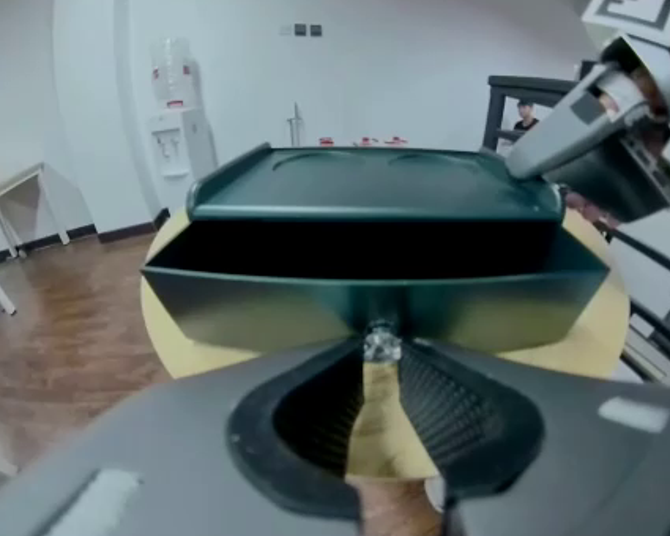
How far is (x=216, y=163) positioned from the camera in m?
1.65

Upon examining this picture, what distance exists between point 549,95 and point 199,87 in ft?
6.54

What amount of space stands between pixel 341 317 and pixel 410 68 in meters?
2.25

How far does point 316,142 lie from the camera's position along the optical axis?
1743 millimetres

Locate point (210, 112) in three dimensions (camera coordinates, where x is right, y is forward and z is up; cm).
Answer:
(-93.6, 142.0, 106.5)

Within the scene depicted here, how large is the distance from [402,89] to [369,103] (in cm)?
33.5

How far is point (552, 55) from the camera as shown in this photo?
1483 mm

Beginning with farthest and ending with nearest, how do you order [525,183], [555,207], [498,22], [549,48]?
[549,48], [498,22], [525,183], [555,207]

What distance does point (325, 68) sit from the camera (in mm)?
1401

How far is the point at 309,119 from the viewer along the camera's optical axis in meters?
1.62

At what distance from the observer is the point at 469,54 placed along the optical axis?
144.5 centimetres

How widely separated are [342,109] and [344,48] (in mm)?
481

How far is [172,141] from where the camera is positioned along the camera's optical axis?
4.019 feet

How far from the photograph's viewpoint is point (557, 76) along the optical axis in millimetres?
1674

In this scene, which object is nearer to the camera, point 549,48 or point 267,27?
point 267,27

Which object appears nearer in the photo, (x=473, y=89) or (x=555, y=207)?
(x=555, y=207)

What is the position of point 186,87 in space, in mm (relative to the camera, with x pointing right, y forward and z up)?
(-976, 1134, 1065)
